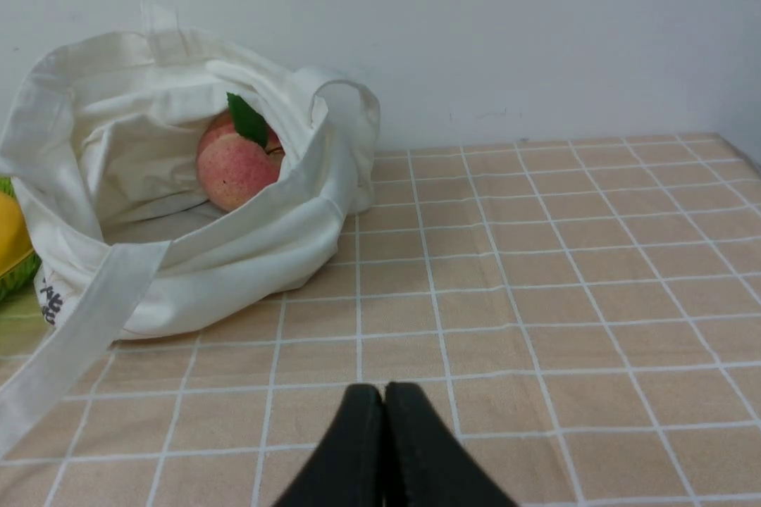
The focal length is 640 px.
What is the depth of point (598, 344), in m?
0.373
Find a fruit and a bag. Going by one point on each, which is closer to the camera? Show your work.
Fruit: pixel (239, 146), depth ≈ 47.2 cm
Bag: pixel (158, 265), depth ≈ 33.3 cm
Depths: 33.3 < 47.2
Closer: bag
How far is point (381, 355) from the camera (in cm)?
37.7
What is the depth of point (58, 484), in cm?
31.6
